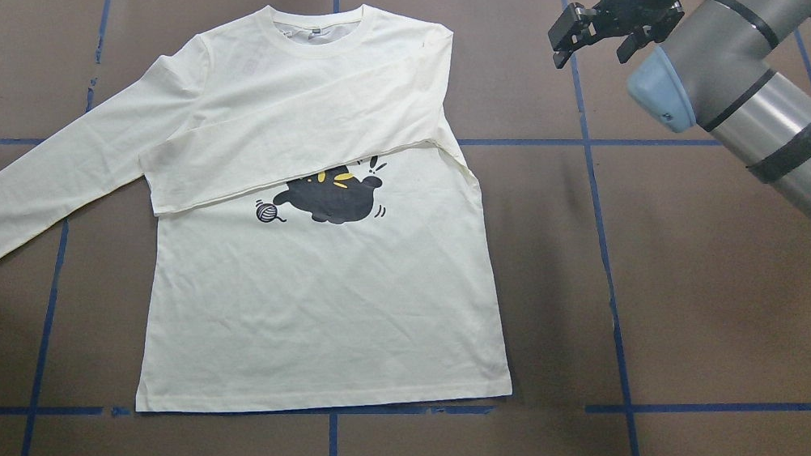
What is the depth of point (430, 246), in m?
0.836
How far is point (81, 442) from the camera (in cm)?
73.8
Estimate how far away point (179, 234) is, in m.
0.840
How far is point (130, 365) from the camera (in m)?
0.772
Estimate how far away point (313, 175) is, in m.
0.875
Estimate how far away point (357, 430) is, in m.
0.746
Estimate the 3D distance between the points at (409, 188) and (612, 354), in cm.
36.8
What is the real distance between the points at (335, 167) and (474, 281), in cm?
27.0
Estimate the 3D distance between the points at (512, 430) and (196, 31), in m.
0.797
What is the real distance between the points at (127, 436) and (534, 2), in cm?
94.1
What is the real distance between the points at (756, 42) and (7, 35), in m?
1.065
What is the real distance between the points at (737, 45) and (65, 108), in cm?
90.2
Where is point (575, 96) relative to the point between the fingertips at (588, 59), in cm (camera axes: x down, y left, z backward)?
1.6, -4.9, -16.9
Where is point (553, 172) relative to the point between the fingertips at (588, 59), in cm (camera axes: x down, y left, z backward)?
14.5, 0.4, -12.2
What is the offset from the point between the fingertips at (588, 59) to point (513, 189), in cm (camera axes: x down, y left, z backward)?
17.1, 7.1, -10.6
